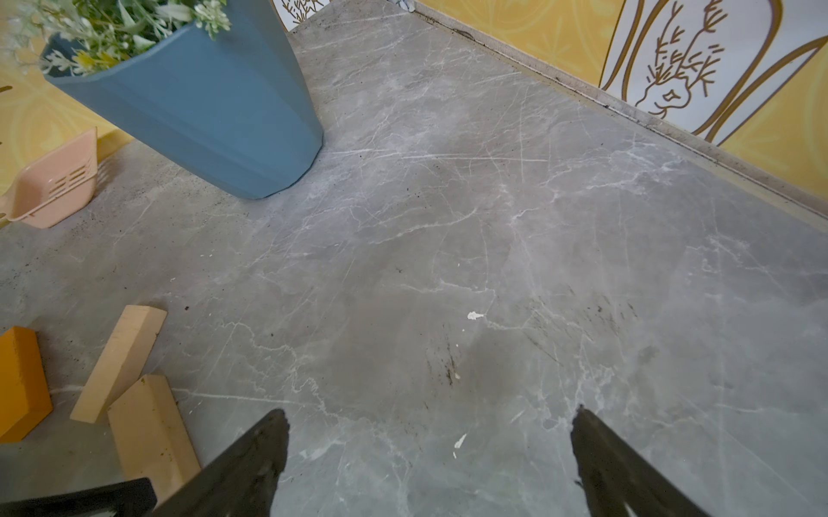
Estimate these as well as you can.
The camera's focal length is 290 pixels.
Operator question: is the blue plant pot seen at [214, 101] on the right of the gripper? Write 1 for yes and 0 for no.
0
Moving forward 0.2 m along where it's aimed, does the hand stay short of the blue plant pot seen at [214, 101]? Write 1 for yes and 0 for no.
0
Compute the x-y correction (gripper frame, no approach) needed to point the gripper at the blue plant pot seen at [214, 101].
left by 0.130 m, up by 0.090 m
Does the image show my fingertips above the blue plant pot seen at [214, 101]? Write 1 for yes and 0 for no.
0
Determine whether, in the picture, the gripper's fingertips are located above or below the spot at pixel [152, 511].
above
